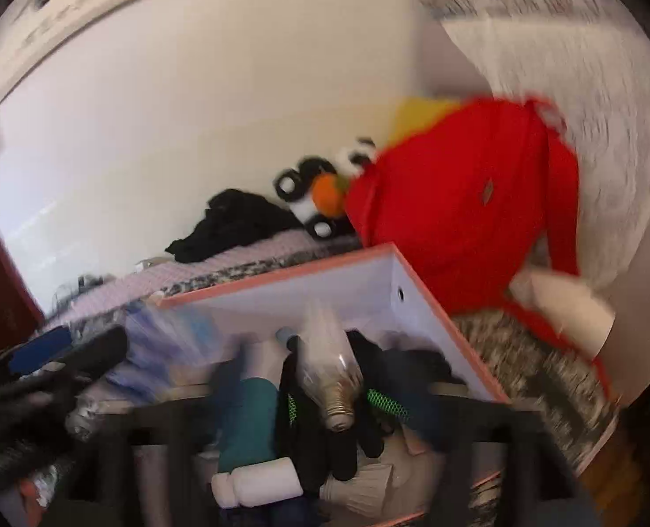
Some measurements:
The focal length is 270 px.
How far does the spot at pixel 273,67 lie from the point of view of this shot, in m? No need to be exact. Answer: 0.61 m, roughly.
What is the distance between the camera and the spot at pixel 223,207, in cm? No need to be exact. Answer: Its depth is about 76 cm.
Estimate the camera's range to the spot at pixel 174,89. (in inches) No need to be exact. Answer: Looks like 22 in.
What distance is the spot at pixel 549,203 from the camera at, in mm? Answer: Its depth is about 358 mm.
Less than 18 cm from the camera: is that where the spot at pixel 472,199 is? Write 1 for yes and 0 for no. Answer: 0
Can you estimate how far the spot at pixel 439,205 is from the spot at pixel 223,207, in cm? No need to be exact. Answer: Estimated: 60 cm.
